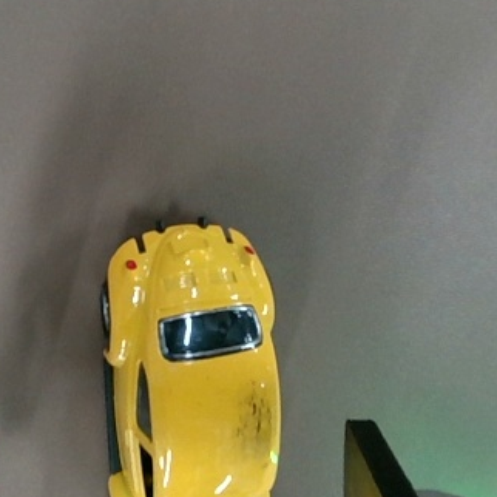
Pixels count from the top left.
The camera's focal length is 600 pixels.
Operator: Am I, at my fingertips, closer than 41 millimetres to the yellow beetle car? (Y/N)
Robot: Y
